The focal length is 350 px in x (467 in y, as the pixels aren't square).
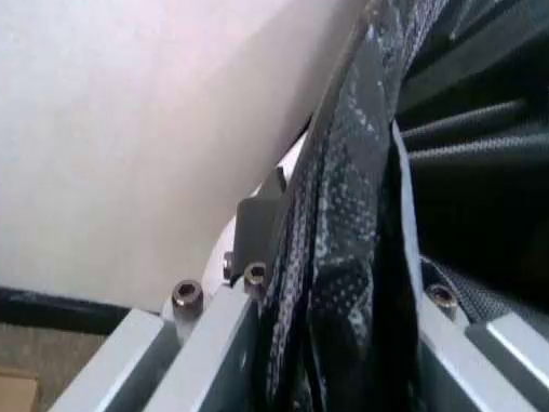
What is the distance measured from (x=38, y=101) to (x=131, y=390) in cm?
31.4

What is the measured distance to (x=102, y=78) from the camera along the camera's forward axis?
0.308 metres

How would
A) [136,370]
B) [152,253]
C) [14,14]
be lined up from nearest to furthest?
1. [136,370]
2. [14,14]
3. [152,253]

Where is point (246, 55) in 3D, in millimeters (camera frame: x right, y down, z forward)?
(-27, -106, 325)

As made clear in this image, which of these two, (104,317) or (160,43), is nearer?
(160,43)

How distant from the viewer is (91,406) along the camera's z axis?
0.061 m

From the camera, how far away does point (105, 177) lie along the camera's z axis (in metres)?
0.363

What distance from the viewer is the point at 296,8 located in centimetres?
30.9

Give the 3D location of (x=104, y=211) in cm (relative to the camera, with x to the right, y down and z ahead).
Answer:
(-19.3, 0.5, 38.5)

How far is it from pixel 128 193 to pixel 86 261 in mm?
101

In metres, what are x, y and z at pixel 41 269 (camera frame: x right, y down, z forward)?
(-0.285, 0.058, 0.412)

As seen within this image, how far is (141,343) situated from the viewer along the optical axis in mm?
74

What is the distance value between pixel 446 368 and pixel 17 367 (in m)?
0.502

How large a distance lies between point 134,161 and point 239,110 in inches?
4.63

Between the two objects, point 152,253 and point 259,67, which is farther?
point 152,253

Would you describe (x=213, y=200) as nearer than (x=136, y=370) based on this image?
No

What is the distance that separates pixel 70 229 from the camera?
15.34 inches

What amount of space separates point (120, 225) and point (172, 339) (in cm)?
35.3

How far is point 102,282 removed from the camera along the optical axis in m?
0.442

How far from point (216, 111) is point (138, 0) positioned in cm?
10.4

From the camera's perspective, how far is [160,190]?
38.5cm

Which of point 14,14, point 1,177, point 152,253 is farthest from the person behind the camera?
point 152,253

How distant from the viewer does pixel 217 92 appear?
339mm
